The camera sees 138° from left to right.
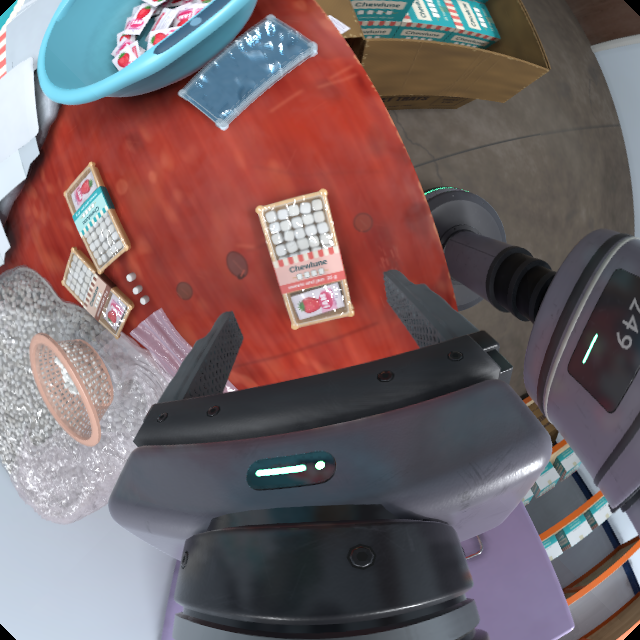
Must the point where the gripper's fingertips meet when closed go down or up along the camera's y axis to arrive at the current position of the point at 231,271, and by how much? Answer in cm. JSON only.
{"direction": "up", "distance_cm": 4.7}

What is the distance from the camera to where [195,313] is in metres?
0.32

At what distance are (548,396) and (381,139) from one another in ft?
1.29

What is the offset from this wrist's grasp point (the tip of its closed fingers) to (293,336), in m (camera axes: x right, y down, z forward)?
(-0.026, 0.031, 0.148)

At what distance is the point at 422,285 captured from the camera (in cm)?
13.9

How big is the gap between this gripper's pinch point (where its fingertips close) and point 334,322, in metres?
0.14

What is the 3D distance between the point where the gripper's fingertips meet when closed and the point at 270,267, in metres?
0.13

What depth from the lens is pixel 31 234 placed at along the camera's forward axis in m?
0.24

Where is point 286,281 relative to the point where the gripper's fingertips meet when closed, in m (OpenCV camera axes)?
(-0.027, -0.030, 0.084)

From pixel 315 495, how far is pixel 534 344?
1.273 feet

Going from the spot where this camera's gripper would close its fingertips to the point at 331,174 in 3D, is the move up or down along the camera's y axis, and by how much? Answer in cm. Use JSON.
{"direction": "up", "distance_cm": 14.4}

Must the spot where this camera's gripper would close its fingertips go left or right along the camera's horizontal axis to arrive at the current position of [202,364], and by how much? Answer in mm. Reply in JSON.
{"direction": "left", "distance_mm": 52}

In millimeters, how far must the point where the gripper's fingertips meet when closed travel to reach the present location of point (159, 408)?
125

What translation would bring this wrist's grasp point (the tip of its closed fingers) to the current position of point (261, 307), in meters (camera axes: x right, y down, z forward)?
(-0.064, -0.005, 0.130)

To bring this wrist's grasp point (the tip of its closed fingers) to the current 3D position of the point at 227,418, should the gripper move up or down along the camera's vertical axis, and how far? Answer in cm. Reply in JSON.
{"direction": "down", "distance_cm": 3.7}

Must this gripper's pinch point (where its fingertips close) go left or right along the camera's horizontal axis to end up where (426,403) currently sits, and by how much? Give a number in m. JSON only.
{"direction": "right", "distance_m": 0.031}

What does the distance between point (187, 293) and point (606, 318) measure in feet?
1.63

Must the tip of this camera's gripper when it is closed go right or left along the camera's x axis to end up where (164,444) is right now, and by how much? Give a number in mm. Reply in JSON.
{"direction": "left", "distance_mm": 39}

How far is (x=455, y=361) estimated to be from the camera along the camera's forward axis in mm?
65

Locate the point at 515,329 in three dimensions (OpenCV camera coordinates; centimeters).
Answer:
(107.8, 5.2, 119.2)
